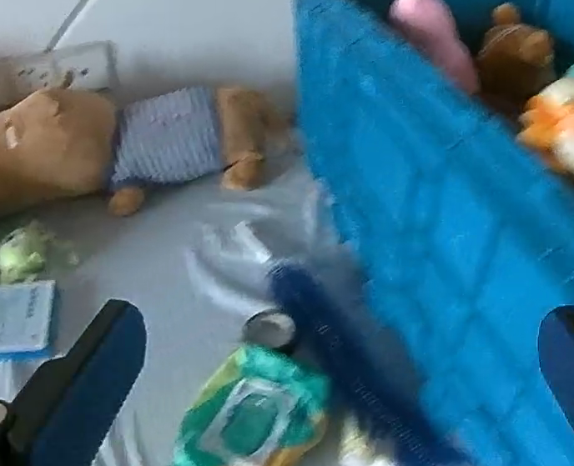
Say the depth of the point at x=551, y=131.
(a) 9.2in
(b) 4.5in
a
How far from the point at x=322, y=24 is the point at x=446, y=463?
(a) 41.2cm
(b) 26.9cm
a
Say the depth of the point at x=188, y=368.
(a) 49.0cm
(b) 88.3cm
a
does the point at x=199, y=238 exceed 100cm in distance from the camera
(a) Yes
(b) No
b
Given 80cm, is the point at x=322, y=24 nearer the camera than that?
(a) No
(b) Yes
b
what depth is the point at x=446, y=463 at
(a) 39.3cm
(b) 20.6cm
a
